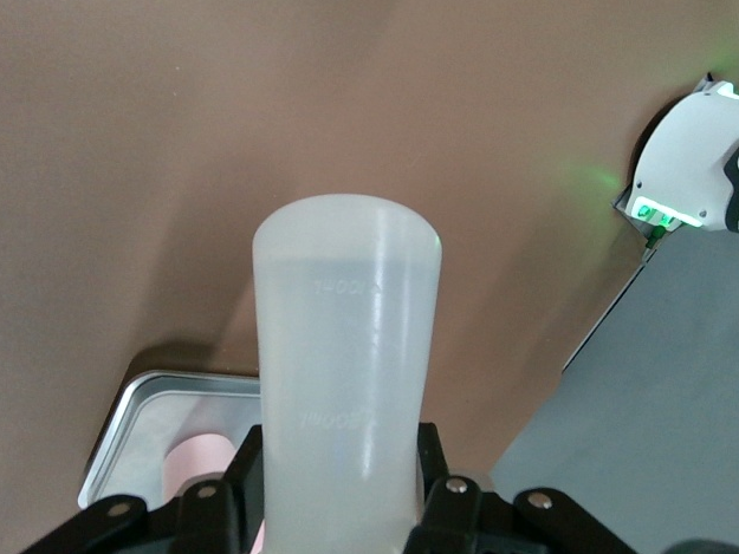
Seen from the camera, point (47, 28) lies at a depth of 9 in.
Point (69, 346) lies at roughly 13 in from the camera.
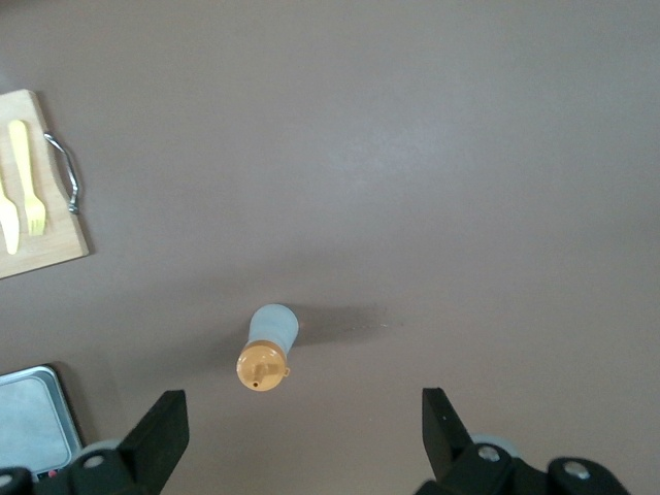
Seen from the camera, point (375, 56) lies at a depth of 22 in.
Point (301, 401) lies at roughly 24 in from the camera.
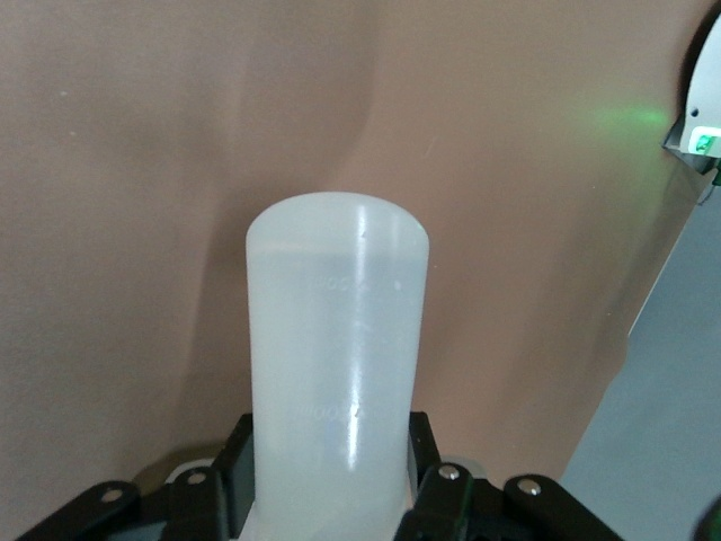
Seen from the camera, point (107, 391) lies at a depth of 9 in.
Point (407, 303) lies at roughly 6 in from the camera.
